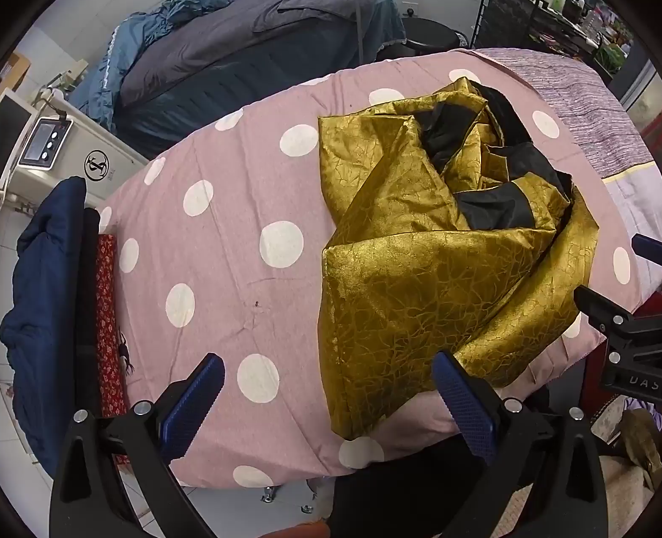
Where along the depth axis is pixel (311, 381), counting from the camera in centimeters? 34.3 cm
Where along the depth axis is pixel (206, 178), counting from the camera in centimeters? 43.5 cm
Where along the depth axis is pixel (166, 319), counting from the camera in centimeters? 39.4 cm
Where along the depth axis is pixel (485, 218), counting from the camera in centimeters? 20.8 cm
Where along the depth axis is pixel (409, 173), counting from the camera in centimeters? 22.0 cm
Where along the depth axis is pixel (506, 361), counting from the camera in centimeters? 24.3 cm
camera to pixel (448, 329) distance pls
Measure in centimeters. 21.7 cm
